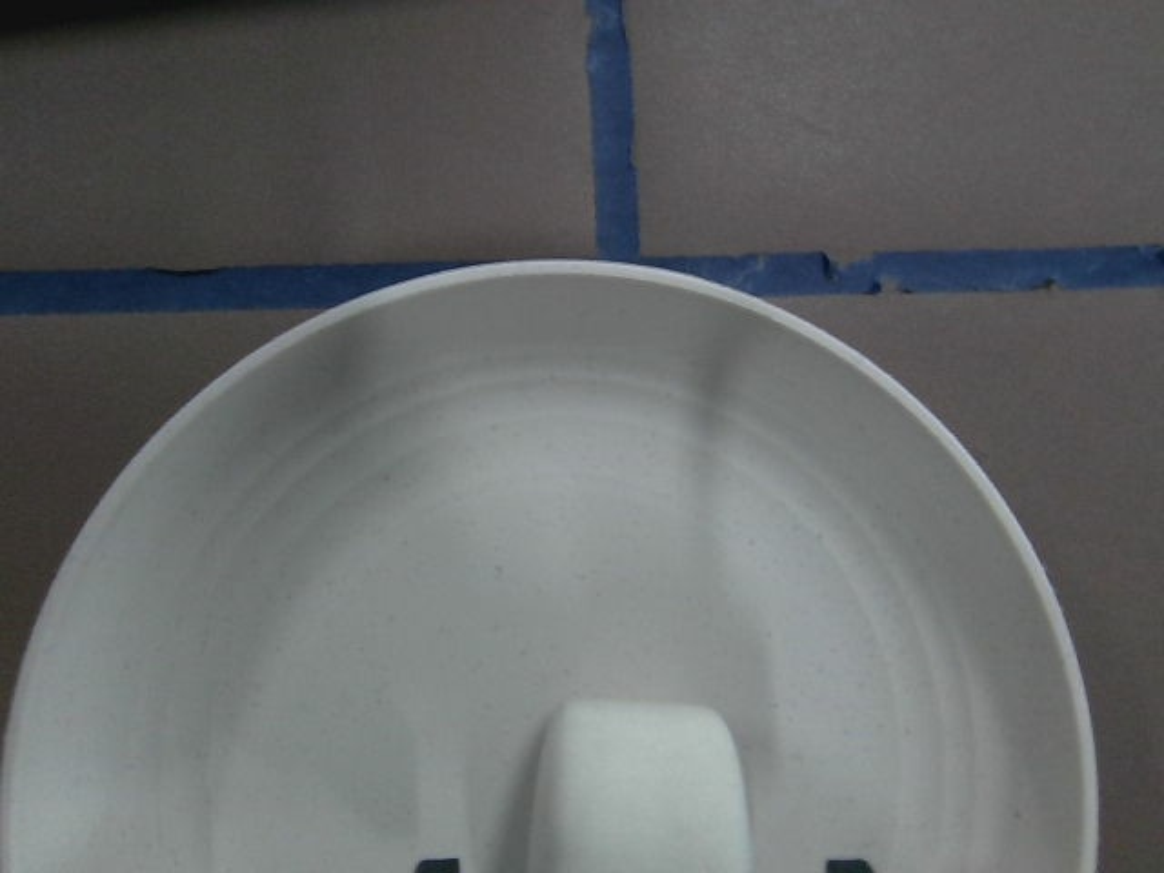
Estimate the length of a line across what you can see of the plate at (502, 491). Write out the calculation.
Actual size ≈ 18.8 cm
Edges: (62, 567), (1039, 567)
Size in the image = 1039 − 62 = 977 px
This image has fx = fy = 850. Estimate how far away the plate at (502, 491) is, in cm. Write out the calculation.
Distance from the camera = focal length × actual size / size in the image = 850 × 18.8 / 977 = 16.4 cm
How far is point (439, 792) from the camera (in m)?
0.176
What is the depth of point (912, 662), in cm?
17.9
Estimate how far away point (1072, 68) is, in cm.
20.1
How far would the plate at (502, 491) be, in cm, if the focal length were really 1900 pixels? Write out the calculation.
Distance from the camera = focal length × actual size / size in the image = 1900 × 18.8 / 977 = 36.6 cm
